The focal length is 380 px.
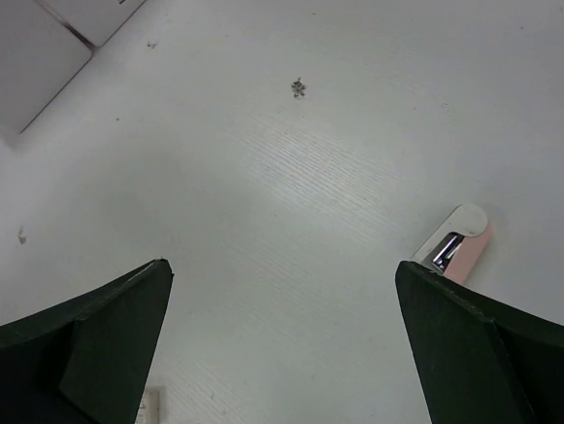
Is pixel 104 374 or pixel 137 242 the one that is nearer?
pixel 104 374

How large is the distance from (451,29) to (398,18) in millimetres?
52

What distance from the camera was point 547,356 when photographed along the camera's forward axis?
0.208 feet

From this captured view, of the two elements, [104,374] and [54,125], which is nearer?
[104,374]

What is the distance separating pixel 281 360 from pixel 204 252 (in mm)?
123

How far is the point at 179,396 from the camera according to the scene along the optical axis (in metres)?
0.342

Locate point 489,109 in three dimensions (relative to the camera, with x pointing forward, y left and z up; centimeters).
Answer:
(33.1, -18.1, 8.9)

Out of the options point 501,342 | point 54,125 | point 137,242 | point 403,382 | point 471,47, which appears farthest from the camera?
point 54,125

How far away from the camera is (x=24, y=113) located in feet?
1.508

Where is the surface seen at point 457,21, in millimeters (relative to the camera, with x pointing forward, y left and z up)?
(358, -165, 179)

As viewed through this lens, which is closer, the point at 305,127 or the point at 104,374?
the point at 104,374

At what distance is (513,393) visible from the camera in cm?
7.3

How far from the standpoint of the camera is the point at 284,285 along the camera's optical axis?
341 mm

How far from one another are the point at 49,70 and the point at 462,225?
474mm

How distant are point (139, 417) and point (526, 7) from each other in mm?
504

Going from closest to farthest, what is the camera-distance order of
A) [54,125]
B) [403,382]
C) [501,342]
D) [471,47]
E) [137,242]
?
[501,342] < [403,382] < [471,47] < [137,242] < [54,125]

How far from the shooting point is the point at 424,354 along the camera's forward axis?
0.120 meters

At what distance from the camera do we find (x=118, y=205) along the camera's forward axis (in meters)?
0.409

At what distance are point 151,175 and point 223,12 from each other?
0.204m

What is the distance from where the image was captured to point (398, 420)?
0.292 meters

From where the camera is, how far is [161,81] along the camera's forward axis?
435 mm

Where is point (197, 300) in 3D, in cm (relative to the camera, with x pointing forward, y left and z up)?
(35.9, 8.0, -8.4)

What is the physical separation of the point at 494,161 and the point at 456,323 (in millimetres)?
270
